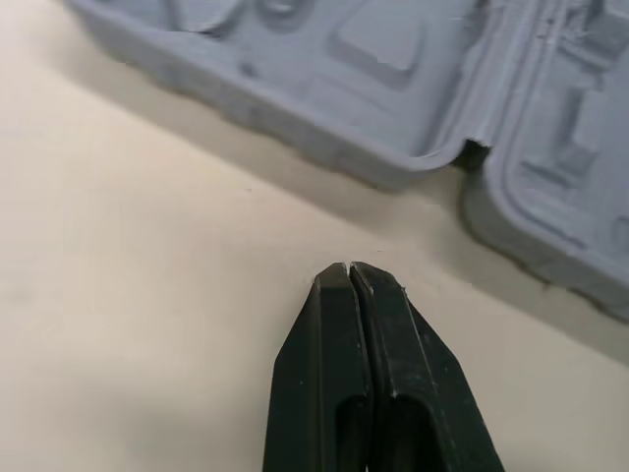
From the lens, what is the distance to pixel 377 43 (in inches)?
4.76

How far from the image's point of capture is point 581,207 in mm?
117

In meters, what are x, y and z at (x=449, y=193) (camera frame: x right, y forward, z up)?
(0.039, 0.116, 0.013)

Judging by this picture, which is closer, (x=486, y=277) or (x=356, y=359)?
(x=356, y=359)

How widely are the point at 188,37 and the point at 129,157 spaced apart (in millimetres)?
35

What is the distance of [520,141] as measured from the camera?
0.333 ft

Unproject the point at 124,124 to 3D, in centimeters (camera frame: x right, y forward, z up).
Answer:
(-5.4, 10.6, 3.1)

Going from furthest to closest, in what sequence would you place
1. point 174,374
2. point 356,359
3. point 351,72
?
point 351,72, point 174,374, point 356,359

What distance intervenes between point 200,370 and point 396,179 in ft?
0.223

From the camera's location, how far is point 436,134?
0.349 feet

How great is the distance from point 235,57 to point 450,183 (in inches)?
2.80

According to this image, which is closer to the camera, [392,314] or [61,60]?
[392,314]

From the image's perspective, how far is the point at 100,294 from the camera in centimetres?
9.4

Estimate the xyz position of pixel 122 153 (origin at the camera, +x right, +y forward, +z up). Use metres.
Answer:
(-0.053, 0.104, 0.023)

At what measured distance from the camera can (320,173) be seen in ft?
0.367

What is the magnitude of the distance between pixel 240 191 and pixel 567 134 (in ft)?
0.338

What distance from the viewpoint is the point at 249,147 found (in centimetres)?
11.1

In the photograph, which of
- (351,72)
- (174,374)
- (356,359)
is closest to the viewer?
(356,359)

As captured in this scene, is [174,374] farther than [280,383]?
Yes

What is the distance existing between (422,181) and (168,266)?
2.96 inches

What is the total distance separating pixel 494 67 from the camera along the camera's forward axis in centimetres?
11.3

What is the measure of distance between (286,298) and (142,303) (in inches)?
1.41

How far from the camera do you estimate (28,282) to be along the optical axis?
92 millimetres
